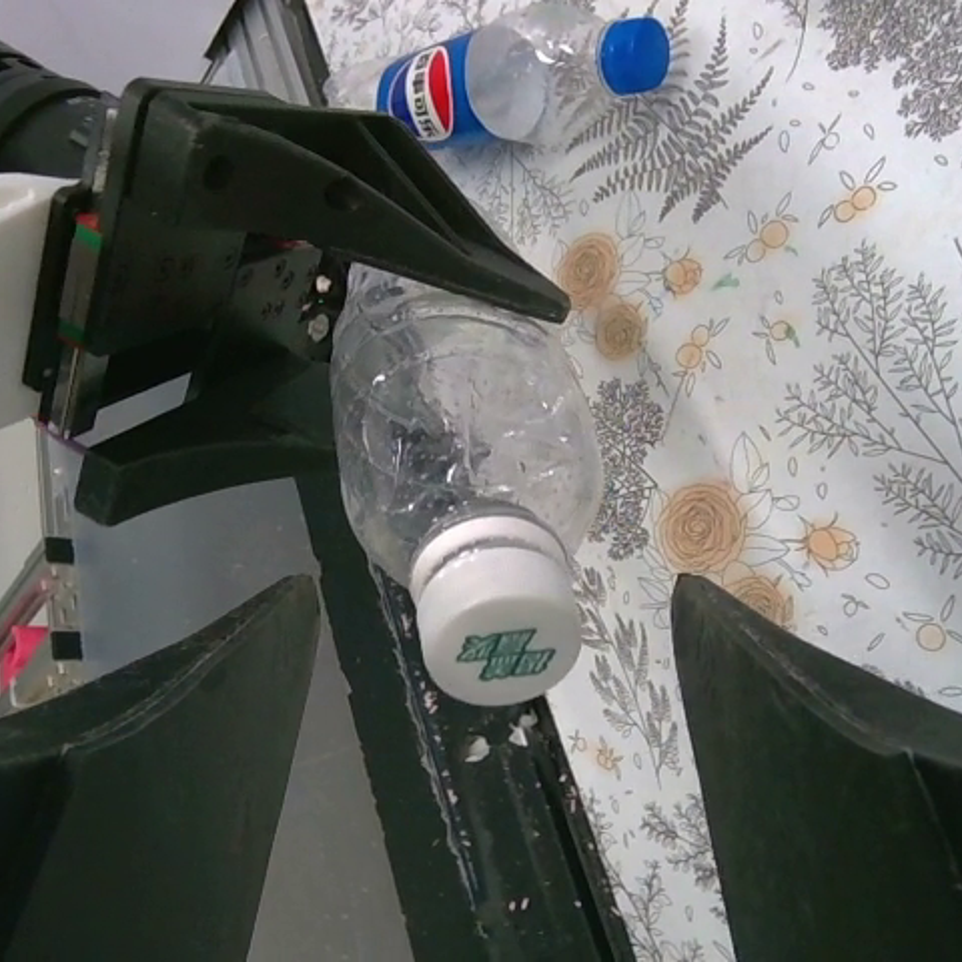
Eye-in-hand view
- Where, right or left, would the blue cap at <632, 49> be in a top-bottom flipped copy of the picture?
- Right.
- With image rows numbered from the top starting at zero, is the row number of the white cap at <498, 620> smaller than that of the blue cap at <632, 49>?
- No.
- To approach the blue cap at <632, 49> from its side facing away from the gripper, should you come in from the right or left, in the camera's view?
- Right.
- Would the white cap at <498, 620> have a smaller row number than the blue-labelled bottle at <534, 75> in an image array where row 0 is the top?
- No.
- If the white cap at <498, 620> and the blue-labelled bottle at <534, 75> were towed in a line straight toward the camera, would the blue-labelled bottle at <534, 75> be in front?
- No.
